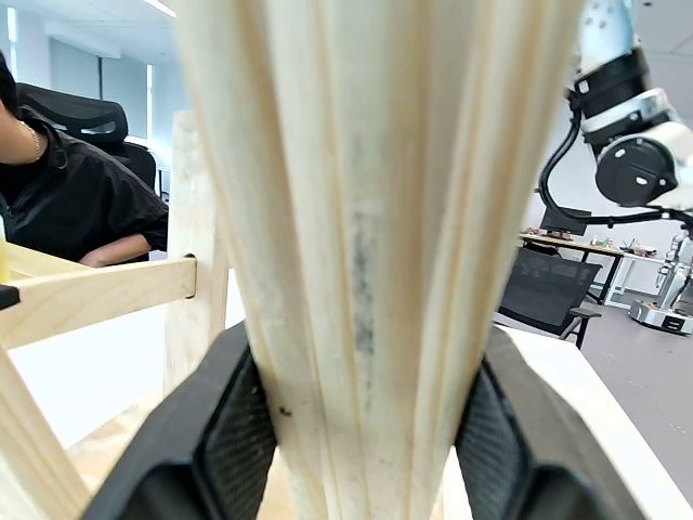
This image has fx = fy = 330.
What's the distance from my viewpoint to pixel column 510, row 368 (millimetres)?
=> 65 millimetres.
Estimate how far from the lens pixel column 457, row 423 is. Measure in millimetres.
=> 72 millimetres.
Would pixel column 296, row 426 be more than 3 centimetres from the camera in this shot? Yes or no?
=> Yes.
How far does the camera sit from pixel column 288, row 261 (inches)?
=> 2 inches.
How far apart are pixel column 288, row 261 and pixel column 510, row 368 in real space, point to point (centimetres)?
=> 5 centimetres.
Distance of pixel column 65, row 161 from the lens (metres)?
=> 0.87 metres.
